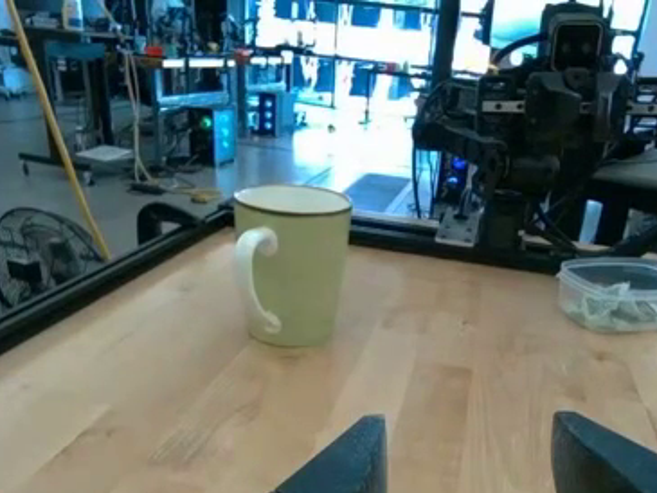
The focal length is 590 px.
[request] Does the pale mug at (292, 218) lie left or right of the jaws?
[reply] Left
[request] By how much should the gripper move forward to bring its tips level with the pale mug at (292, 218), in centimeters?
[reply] 33.9 centimeters
